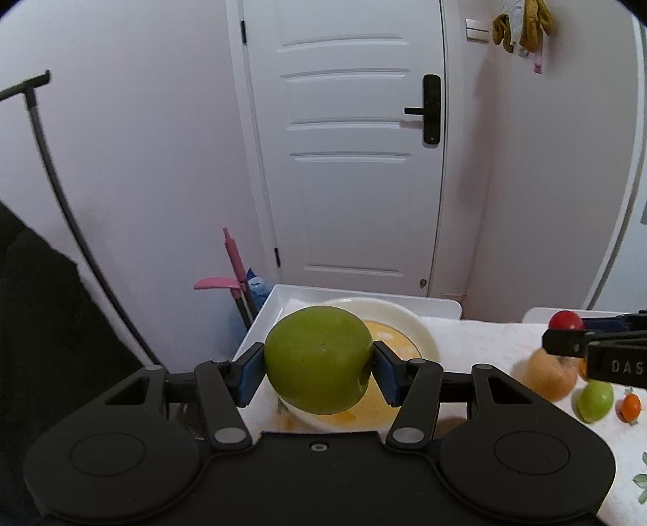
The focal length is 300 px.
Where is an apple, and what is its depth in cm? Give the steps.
Location: (320, 349)
Endpoints: (264, 358), (371, 361)
Size in the image = sqrt((371 - 264)**2 + (361 - 358)**2) = 107 px
Real size ~ 4.9 cm
Distance from the camera = focal length * real size / size in the image = 300 * 4.9 / 107 = 13.7 cm
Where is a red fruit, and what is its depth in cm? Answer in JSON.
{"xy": [565, 320], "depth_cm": 16.2}
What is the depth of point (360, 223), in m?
1.328
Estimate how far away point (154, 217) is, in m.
0.764
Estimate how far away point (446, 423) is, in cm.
26.3
